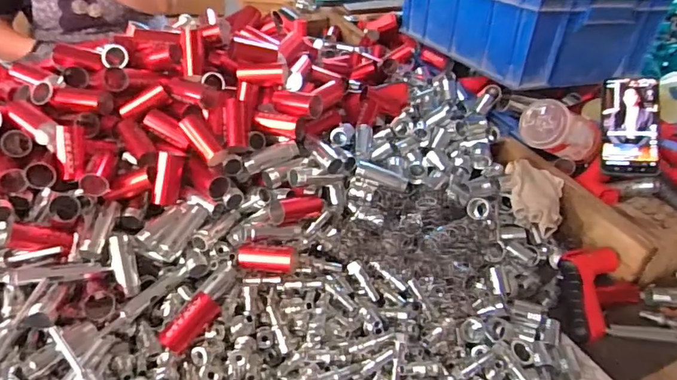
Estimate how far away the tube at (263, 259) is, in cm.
53.1
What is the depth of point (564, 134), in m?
0.668
